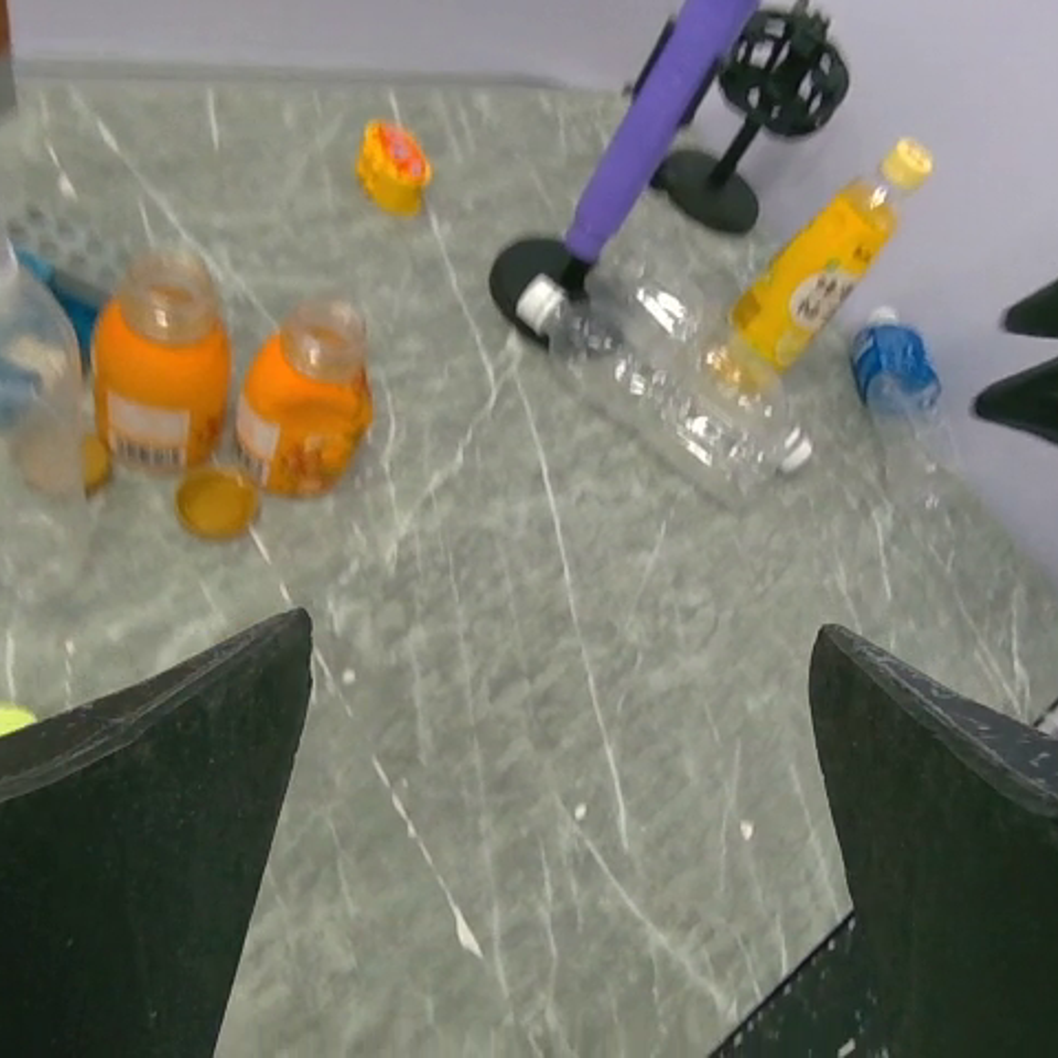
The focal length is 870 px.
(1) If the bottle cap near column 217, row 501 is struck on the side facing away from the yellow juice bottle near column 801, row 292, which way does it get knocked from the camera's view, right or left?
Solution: right
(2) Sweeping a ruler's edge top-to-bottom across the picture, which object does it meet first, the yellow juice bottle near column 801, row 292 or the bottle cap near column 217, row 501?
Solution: the yellow juice bottle
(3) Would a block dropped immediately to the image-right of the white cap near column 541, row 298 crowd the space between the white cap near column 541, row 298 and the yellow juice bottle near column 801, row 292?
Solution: yes
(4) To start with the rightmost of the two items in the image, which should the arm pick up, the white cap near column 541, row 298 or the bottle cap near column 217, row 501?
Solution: the white cap
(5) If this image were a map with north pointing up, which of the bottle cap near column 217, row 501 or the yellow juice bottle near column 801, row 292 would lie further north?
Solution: the yellow juice bottle
